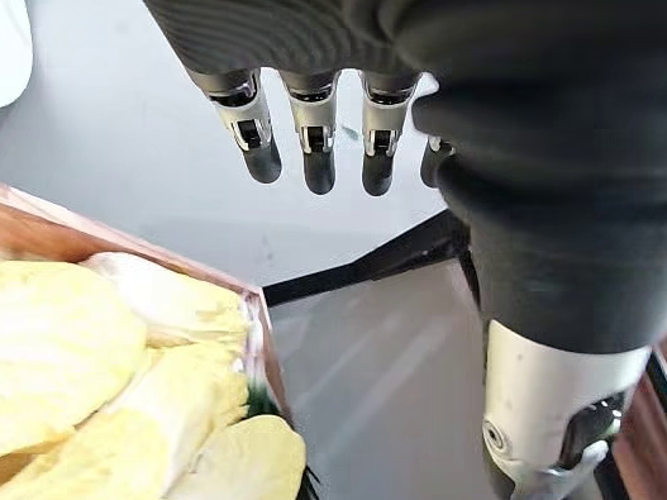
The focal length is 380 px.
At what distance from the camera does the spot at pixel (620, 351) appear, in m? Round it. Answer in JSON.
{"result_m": 0.07}
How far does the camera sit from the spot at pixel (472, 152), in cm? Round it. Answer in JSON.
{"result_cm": 6}
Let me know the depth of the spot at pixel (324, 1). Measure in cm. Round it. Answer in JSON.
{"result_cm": 7}
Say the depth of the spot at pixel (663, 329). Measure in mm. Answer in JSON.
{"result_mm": 65}
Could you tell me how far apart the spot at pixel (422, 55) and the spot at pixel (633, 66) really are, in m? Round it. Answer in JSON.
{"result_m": 0.03}
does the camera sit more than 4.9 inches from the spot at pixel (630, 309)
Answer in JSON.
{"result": false}
